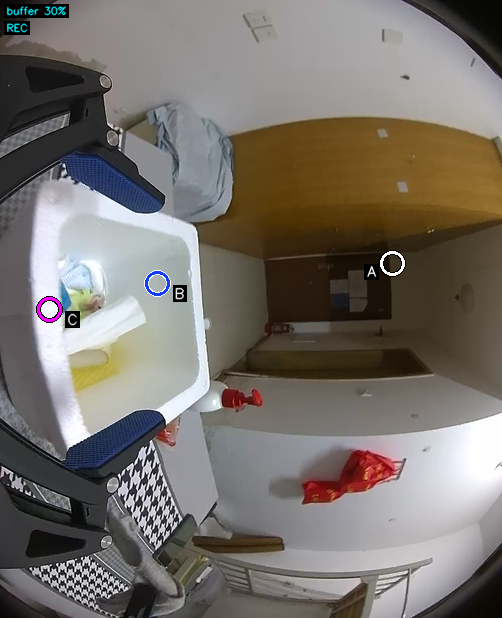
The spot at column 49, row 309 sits 0.3 feet from the camera.
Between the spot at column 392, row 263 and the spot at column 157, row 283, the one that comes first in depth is the spot at column 157, row 283.
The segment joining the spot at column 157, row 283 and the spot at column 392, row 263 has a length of 12.7 feet.
